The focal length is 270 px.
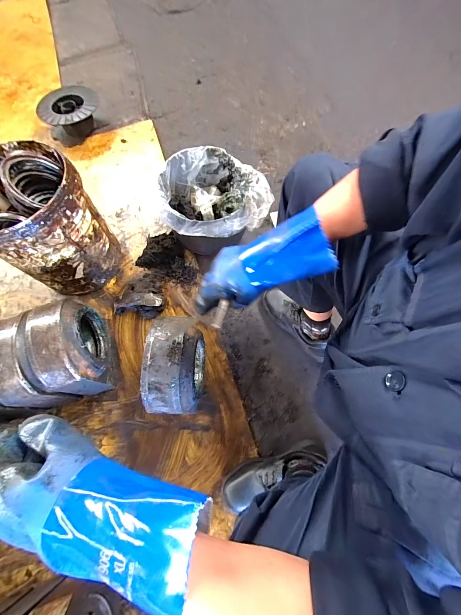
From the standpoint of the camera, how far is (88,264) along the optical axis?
770mm

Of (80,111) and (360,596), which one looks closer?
(360,596)

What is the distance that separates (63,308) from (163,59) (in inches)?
55.80

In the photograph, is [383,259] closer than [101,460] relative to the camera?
No

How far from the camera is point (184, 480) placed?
680 millimetres

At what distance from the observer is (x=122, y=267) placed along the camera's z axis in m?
0.905

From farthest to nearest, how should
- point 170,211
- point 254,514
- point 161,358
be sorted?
point 170,211 > point 161,358 > point 254,514

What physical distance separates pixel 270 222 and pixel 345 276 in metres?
0.534

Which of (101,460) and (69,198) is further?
(69,198)

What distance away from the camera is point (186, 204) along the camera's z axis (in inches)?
33.43

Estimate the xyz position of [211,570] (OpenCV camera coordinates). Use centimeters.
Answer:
(-1.5, 20.7, 21.1)

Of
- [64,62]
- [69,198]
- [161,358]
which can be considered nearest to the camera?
[161,358]

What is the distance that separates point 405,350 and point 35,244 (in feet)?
2.427

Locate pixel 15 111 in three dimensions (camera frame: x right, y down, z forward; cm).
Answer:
(-96.6, -88.0, 119.8)

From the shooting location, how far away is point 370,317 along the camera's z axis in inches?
12.54

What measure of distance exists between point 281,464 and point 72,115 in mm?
1394

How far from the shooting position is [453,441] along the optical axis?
202mm

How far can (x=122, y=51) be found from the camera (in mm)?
1360

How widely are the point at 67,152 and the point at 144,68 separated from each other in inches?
23.41

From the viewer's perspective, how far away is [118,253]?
34.49 inches

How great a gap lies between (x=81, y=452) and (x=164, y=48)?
1835mm

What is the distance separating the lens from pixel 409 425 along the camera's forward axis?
24.6cm

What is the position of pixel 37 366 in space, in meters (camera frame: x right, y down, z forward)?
(-0.414, 0.127, 0.572)
